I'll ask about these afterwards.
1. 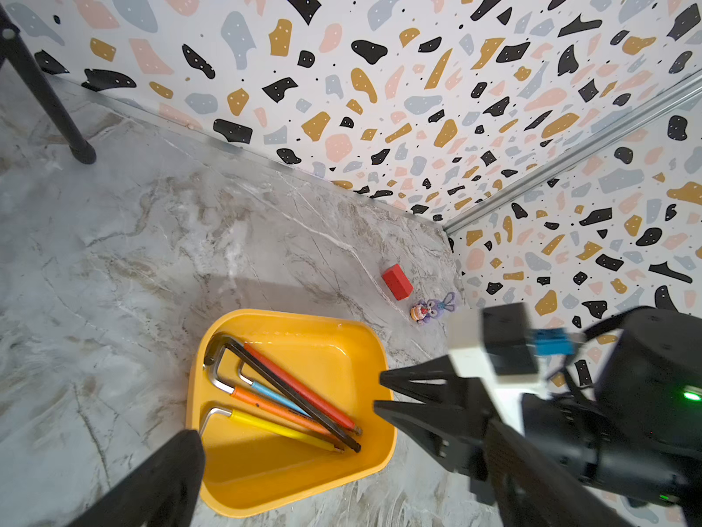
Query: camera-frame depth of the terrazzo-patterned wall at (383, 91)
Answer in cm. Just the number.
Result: 45.9
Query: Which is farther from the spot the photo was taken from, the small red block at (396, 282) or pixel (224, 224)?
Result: small red block at (396, 282)
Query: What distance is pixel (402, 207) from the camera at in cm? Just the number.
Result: 75.5
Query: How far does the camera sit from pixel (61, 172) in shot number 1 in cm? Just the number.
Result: 28.4
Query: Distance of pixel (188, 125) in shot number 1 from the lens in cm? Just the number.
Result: 42.1
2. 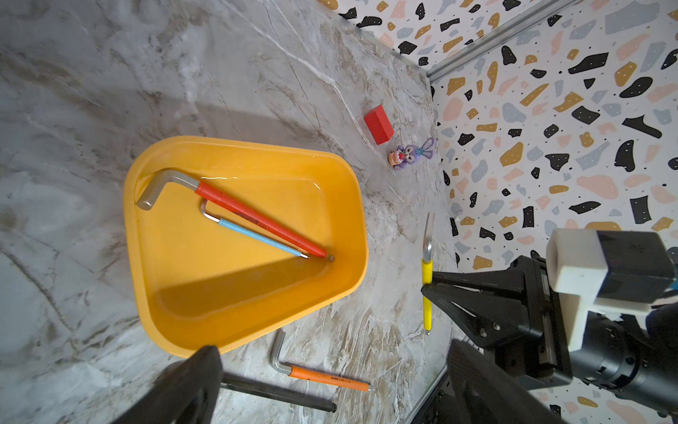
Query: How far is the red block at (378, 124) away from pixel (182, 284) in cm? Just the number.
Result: 38.1
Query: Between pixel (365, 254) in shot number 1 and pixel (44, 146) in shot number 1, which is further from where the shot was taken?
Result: pixel (365, 254) in shot number 1
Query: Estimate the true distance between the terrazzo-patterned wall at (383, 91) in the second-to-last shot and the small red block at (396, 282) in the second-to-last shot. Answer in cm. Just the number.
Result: 29.6
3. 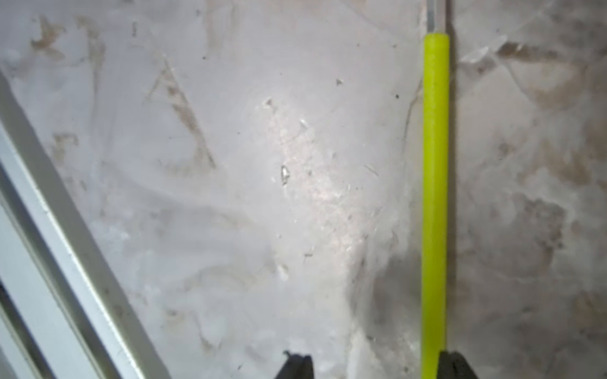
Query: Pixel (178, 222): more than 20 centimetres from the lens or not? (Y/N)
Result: N
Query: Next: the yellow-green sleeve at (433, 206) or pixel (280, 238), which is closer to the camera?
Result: yellow-green sleeve at (433, 206)
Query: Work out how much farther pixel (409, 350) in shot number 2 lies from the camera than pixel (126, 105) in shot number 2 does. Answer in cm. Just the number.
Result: 26.4
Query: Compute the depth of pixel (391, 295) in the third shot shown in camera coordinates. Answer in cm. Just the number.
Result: 11.6
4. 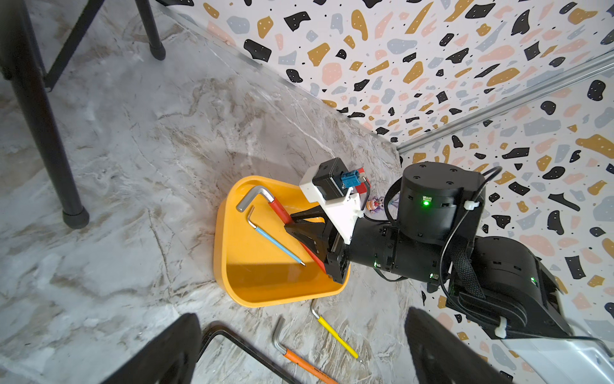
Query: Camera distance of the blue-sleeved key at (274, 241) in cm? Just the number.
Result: 36.7
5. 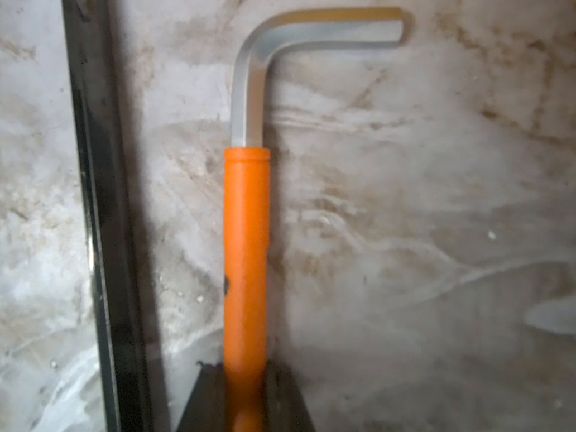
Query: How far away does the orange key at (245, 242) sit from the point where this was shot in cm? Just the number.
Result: 9.0
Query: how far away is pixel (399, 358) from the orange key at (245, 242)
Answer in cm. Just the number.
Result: 4.8
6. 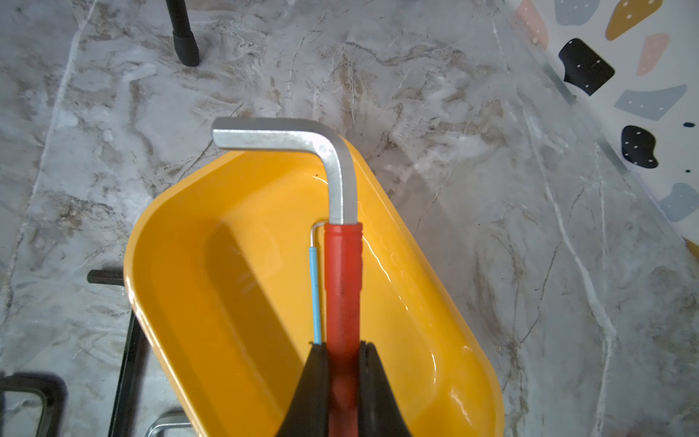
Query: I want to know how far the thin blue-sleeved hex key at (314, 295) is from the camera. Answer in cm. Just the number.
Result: 20.8
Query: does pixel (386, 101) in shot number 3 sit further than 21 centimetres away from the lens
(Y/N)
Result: N
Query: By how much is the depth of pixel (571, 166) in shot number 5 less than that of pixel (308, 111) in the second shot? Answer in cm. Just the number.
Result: 25.5
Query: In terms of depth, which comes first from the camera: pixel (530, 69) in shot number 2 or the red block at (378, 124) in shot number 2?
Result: red block at (378, 124) in shot number 2
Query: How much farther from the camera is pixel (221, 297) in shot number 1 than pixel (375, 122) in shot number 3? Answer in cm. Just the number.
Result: 23.5
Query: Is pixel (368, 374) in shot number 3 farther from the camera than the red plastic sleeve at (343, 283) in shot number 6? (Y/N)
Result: Y
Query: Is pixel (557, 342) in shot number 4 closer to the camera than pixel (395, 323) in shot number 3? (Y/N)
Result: N
